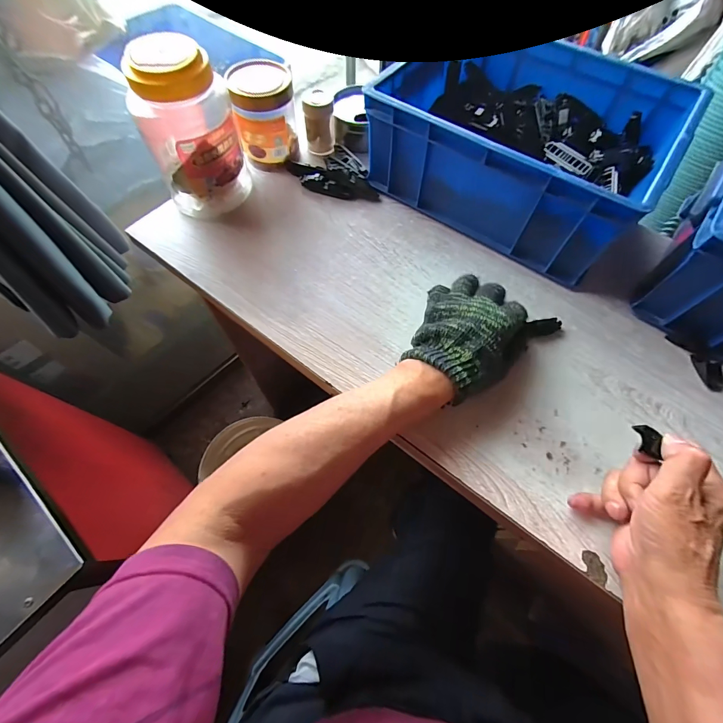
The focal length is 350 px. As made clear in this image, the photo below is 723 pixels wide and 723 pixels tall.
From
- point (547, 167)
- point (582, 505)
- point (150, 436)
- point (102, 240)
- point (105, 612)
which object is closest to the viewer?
point (105, 612)

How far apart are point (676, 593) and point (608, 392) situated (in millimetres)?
200

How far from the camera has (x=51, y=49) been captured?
0.654 metres

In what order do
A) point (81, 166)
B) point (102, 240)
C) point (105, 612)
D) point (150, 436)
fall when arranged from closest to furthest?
1. point (105, 612)
2. point (102, 240)
3. point (81, 166)
4. point (150, 436)

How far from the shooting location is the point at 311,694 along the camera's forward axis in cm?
37.4

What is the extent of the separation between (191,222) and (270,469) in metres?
0.394

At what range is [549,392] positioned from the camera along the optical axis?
0.381 metres

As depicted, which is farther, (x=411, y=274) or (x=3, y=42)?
(x=3, y=42)

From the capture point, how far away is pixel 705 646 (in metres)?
0.222

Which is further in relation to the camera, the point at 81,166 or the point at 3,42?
the point at 81,166

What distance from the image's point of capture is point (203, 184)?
45.0 cm

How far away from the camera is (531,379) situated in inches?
15.26

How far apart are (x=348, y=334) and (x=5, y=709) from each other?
0.349 m

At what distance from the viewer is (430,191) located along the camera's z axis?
470mm

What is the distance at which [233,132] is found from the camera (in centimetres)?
43.7

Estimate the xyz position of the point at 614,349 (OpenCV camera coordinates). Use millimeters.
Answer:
(296, -14, 407)

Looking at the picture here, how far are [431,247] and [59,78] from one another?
0.819 m

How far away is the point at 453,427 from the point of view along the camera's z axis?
1.197ft

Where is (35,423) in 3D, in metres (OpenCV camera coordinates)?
(-0.530, 0.100, 0.566)

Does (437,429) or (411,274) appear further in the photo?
(411,274)

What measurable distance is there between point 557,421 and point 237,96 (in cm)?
55.6

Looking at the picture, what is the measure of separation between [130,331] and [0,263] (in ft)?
2.639

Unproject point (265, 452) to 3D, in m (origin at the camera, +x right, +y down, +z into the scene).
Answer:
(-0.077, 0.073, 0.280)
